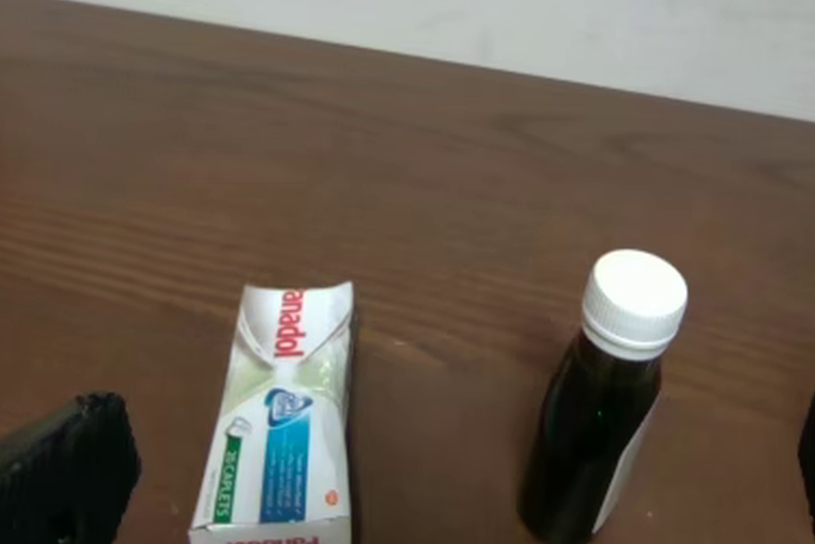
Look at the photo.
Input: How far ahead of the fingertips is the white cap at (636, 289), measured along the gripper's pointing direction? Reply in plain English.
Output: I'd say 10.6 centimeters.
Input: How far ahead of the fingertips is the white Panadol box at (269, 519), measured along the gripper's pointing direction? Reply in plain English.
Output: I'd say 8.2 centimeters.
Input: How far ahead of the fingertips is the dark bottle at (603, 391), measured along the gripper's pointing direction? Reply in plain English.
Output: I'd say 9.8 centimeters.
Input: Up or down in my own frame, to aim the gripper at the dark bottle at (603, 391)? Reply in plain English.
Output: It's down.
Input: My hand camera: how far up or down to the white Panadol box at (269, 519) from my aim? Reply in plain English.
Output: Target offset 12.5 centimeters down.
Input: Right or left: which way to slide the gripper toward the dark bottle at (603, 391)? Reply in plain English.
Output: Right for the dark bottle at (603, 391).
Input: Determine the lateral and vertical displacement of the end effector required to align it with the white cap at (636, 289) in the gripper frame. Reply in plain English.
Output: Shift 5.6 centimeters right and 5.3 centimeters down.
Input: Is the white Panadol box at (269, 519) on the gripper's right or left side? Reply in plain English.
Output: The white Panadol box at (269, 519)? left.
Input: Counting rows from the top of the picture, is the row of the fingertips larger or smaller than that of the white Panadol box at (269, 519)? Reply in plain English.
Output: The row number is smaller for the fingertips.
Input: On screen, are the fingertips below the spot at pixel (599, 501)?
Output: No.
